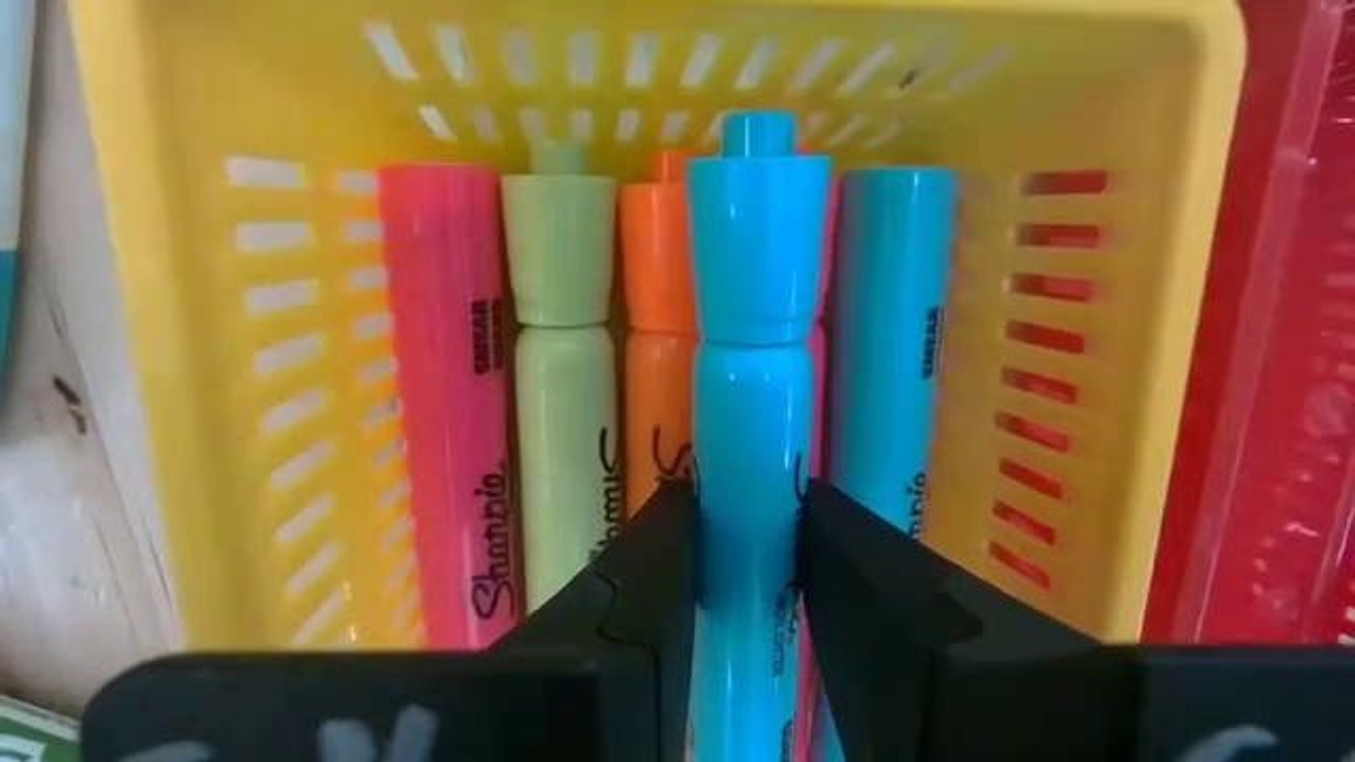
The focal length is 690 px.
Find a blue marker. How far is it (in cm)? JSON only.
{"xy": [754, 189], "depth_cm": 8.2}
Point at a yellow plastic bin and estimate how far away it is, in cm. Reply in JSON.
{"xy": [261, 96], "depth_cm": 7.4}
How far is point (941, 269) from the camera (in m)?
0.109
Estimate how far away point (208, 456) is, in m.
0.069
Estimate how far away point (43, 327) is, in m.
0.114
